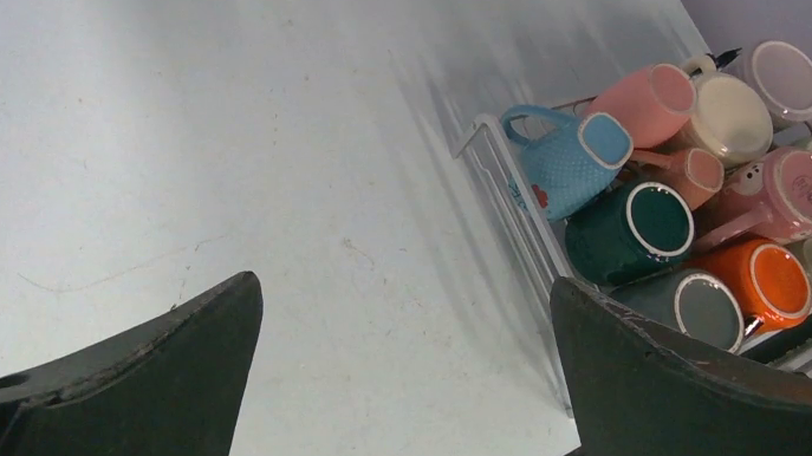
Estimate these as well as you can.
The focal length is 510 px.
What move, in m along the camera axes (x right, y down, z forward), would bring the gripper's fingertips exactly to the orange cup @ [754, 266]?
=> (0.313, 0.015, 0.303)
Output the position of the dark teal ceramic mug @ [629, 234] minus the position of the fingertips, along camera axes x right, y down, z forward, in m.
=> (0.191, -0.014, 0.285)
